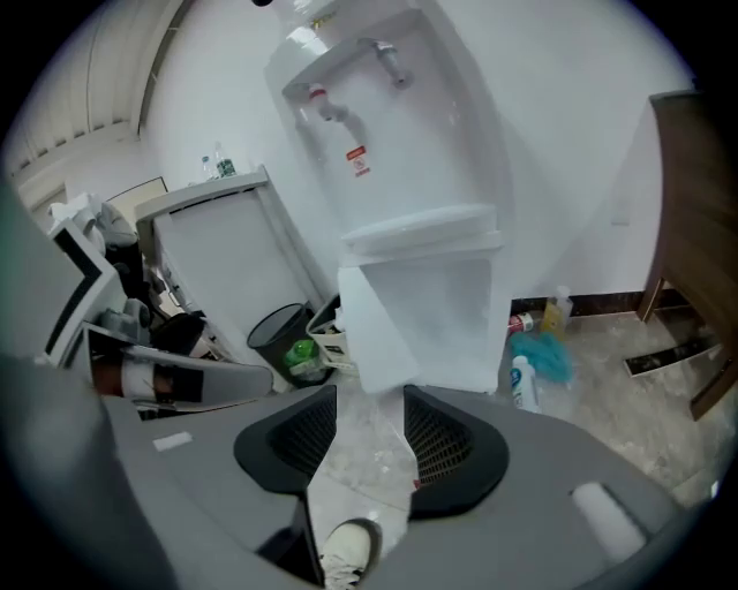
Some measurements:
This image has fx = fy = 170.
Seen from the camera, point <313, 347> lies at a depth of 55.2 cm.
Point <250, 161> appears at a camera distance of 49.4 cm.
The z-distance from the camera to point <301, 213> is 57.2 cm.
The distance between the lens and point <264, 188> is 55.0 cm.
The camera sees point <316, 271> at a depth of 72.8 cm.
